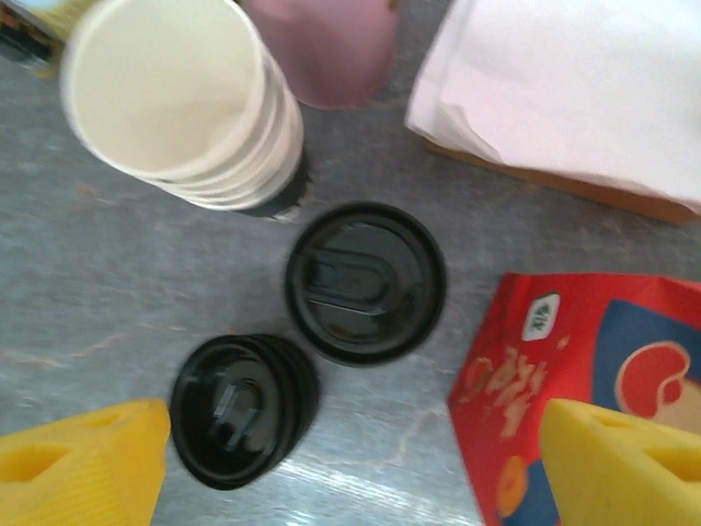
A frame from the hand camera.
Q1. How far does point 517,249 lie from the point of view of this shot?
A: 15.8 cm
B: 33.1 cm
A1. B

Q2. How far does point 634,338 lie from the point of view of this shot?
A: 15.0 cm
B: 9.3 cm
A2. A

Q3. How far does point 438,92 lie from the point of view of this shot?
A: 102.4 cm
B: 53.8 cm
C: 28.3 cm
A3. C

